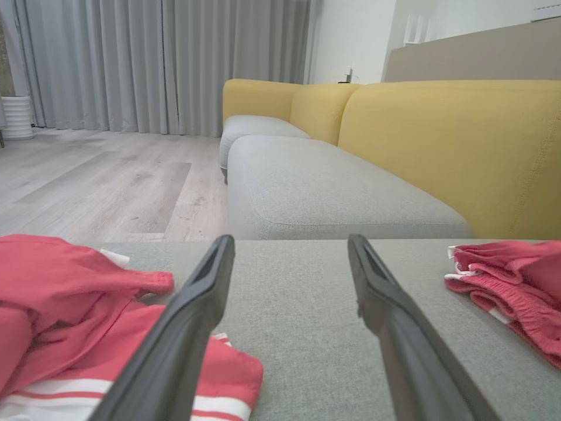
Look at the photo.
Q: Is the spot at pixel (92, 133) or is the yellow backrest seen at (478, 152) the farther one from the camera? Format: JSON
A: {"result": "spot at pixel (92, 133)"}
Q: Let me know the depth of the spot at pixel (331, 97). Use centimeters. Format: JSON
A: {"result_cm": 172.2}
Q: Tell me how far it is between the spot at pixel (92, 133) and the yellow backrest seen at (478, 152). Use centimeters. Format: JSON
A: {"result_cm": 348.8}
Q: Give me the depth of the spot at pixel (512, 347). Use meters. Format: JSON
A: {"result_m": 0.232}
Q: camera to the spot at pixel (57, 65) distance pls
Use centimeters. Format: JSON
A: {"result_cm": 299.0}
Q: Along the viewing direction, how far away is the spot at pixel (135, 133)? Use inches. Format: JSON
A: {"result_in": 127.9}
